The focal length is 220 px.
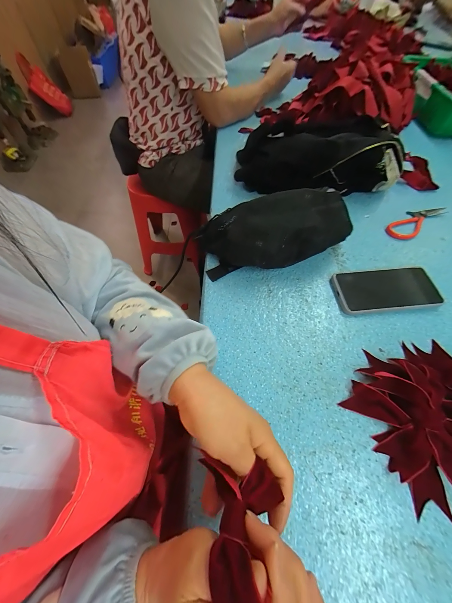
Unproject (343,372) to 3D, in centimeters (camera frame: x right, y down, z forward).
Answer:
(16.5, 9.9, 31.1)

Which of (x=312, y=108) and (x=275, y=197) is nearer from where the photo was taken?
(x=275, y=197)

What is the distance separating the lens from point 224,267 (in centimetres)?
39.6

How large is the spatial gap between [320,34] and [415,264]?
126.8 centimetres

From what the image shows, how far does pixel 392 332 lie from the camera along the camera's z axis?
0.340 metres

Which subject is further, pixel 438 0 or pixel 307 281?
pixel 438 0

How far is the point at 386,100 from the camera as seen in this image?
21.29 inches

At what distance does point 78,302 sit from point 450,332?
20.33 inches

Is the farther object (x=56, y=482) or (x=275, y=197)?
(x=275, y=197)

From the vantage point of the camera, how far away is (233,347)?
326 millimetres

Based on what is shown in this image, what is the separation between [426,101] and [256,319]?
0.828m

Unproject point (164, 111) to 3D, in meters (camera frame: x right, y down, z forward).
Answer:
(-0.170, -0.527, 0.616)

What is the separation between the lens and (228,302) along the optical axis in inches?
14.28

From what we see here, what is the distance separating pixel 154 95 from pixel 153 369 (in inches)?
28.34

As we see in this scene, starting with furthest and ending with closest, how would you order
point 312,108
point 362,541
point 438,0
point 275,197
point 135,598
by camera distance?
point 438,0, point 312,108, point 275,197, point 362,541, point 135,598

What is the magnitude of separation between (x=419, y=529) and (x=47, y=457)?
36.2cm

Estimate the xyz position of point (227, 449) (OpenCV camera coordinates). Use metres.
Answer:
(0.001, 0.120, 0.181)

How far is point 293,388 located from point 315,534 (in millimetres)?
142

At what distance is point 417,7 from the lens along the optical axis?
1.096m

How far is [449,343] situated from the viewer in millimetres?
330

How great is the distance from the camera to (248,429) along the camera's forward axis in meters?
0.188

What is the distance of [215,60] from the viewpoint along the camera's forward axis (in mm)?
501

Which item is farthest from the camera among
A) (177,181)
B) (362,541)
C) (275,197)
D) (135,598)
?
(177,181)
